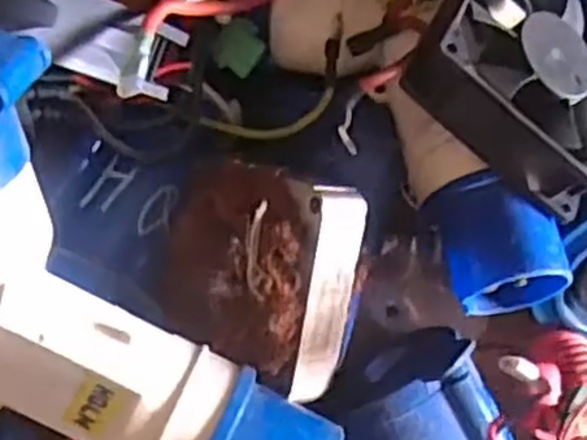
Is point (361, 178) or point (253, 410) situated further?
point (361, 178)

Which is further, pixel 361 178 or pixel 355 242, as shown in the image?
pixel 361 178

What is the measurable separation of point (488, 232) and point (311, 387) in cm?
8.4

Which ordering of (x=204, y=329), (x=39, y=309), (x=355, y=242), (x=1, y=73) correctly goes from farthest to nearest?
1. (x=204, y=329)
2. (x=355, y=242)
3. (x=39, y=309)
4. (x=1, y=73)

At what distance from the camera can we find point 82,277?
310mm

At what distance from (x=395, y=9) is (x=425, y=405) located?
154 mm

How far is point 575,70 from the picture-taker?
0.316 meters

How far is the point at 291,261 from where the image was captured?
11.79 inches

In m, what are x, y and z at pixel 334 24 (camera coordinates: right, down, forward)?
(0.016, -0.078, 0.356)

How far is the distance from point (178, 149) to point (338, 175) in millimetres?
66

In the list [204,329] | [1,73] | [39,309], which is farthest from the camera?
[204,329]

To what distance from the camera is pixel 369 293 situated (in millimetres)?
451

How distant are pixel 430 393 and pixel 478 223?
0.064 m

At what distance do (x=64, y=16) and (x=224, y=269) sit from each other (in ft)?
0.362

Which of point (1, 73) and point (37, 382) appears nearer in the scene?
point (1, 73)

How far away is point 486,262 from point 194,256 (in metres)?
0.111

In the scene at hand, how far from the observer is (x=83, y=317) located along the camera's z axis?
0.276 m

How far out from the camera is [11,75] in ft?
0.733

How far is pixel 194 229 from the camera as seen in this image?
0.338 m

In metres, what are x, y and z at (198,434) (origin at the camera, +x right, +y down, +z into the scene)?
(-0.030, 0.067, 0.271)

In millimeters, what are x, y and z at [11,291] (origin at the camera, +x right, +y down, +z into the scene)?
(-86, 22, 264)

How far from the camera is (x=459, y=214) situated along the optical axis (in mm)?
324

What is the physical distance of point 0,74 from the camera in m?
0.221
